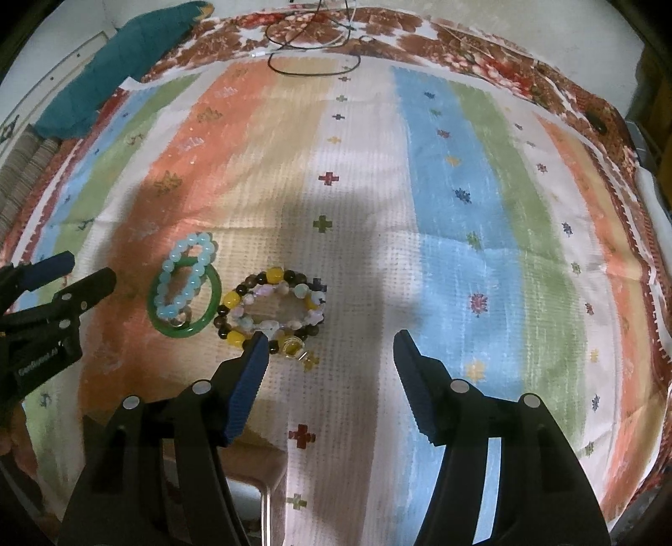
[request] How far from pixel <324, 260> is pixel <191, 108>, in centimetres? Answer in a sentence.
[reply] A string stretched from pixel <191, 108> to pixel <324, 260> would measure 34.4 centimetres.
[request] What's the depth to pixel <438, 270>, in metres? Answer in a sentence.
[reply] From the viewpoint of this photo, pixel <438, 270> is 0.205 metres away.
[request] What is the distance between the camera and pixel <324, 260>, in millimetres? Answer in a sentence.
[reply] Pixel <324, 260> sits 210 millimetres from the camera.
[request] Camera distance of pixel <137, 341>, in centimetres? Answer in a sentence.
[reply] In camera coordinates, pixel <137, 341> has a depth of 17.3 centimetres.
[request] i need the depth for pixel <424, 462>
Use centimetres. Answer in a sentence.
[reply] The distance from the camera to pixel <424, 462> is 14.7 centimetres.
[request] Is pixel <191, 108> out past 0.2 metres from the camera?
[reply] yes
